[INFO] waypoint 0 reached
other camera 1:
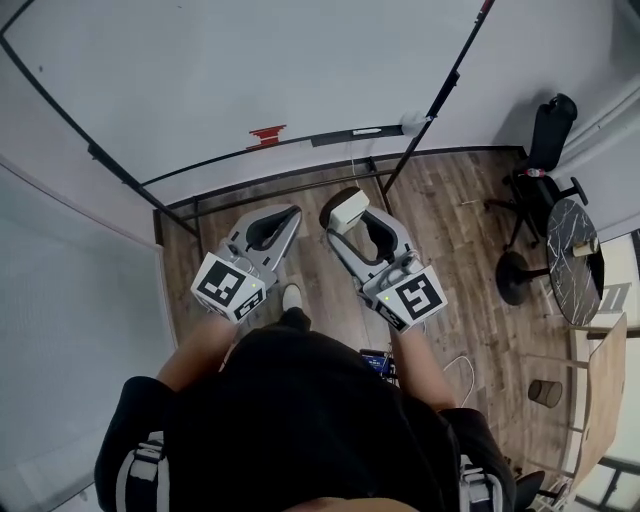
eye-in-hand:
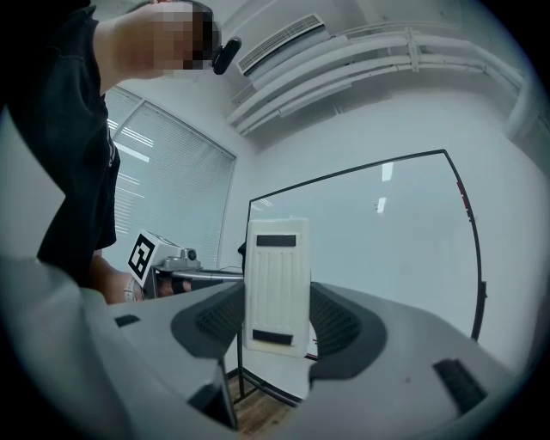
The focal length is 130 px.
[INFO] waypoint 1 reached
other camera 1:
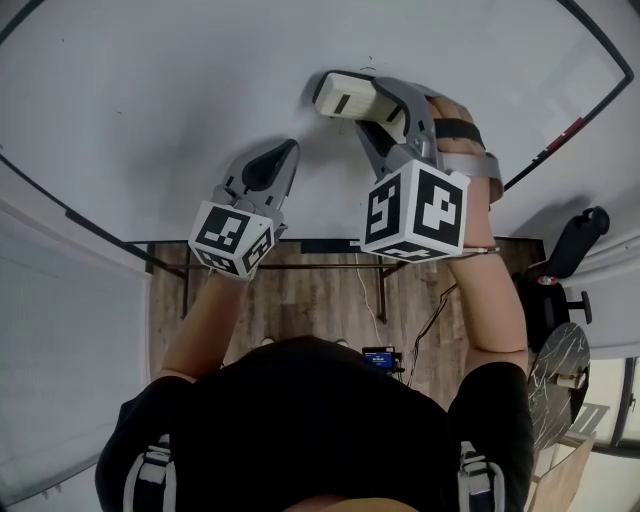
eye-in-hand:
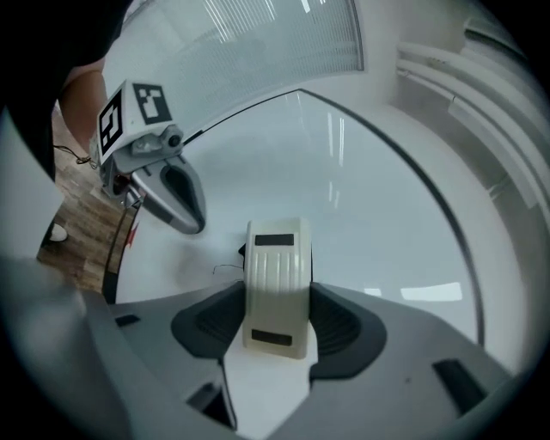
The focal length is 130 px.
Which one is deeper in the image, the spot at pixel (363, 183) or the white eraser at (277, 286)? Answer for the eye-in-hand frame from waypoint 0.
It's the spot at pixel (363, 183).

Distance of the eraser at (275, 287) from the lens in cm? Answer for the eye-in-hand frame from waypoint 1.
Roughly 8.7 centimetres.

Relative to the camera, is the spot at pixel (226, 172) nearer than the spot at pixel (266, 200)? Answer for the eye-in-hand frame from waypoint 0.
no

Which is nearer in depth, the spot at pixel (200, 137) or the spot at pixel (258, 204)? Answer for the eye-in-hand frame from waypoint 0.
The spot at pixel (258, 204), I think.

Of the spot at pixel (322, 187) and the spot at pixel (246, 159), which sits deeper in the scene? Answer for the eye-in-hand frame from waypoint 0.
That's the spot at pixel (246, 159).

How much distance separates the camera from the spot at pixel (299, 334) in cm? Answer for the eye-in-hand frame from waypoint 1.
The camera is 7.4 centimetres from the spot at pixel (299, 334).

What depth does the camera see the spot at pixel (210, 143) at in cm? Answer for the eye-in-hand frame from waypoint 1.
The spot at pixel (210, 143) sits about 42.5 centimetres away.

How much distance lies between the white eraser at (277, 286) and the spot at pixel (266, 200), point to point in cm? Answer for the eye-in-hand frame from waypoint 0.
78.3 centimetres

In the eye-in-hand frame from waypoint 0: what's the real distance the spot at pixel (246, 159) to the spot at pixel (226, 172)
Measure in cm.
About 33.6 centimetres.

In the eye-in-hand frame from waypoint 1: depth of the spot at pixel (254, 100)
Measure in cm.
Its depth is about 72.7 centimetres.

